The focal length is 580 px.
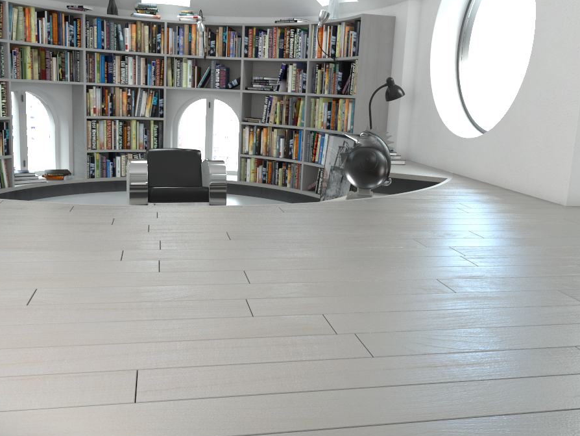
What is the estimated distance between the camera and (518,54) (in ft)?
94.2

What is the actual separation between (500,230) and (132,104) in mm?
5245

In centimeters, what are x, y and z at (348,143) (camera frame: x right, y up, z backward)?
(59, 75, -574)

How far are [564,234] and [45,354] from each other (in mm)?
2321

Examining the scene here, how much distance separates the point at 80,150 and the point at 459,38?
14.2 feet

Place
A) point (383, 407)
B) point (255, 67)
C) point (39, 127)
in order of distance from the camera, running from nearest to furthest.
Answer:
point (383, 407) → point (255, 67) → point (39, 127)

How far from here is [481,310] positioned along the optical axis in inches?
65.3

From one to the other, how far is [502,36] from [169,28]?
85.3 ft

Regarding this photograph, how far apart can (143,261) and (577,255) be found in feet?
5.54

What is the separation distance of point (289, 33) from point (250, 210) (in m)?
4.18

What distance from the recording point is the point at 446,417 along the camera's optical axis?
1.10m

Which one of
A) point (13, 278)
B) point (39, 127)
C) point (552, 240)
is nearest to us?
point (13, 278)

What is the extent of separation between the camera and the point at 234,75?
7150mm

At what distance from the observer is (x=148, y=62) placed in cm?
705

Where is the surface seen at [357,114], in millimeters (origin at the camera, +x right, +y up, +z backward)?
(669, 1019, -5655)

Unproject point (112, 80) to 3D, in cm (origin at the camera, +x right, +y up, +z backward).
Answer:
(-210, 162, -671)

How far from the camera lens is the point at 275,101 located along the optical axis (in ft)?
22.1

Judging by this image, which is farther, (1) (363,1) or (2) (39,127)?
(2) (39,127)

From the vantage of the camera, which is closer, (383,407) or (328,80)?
(383,407)

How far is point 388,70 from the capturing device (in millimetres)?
5637

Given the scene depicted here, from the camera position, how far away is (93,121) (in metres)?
6.62

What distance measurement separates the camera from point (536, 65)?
370 centimetres

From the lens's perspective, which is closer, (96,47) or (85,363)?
(85,363)
